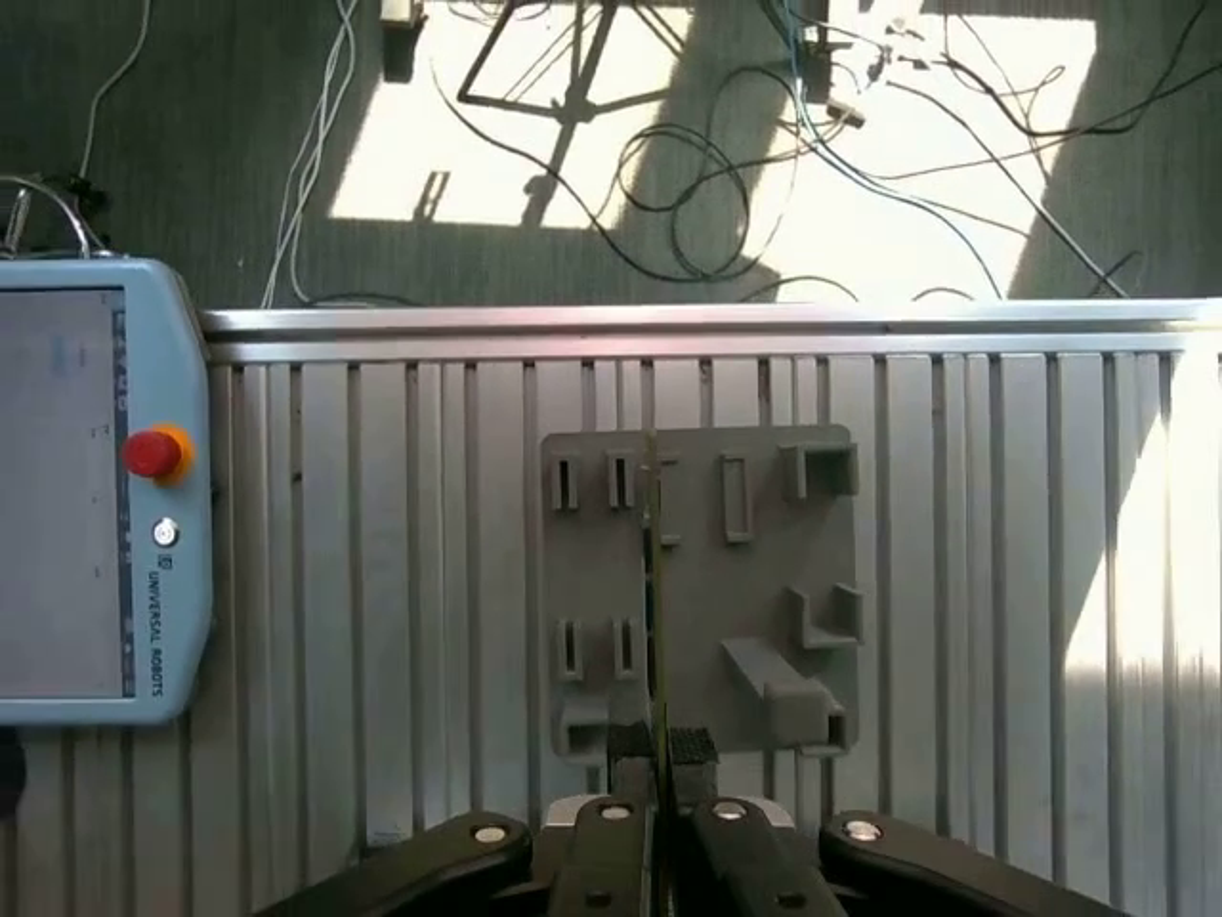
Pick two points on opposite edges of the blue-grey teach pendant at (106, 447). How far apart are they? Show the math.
Physical size ≈ 29.6 cm
Edges: (106, 251), (106, 723)
Apparent size = 723 − 251 = 472 px
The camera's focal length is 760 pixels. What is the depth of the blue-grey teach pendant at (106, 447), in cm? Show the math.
Distance from the camera = focal length × physical size / apparent size = 760 × 29.6 / 472 = 47.7 cm
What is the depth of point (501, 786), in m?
0.506
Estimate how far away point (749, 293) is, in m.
1.366
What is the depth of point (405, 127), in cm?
135.3
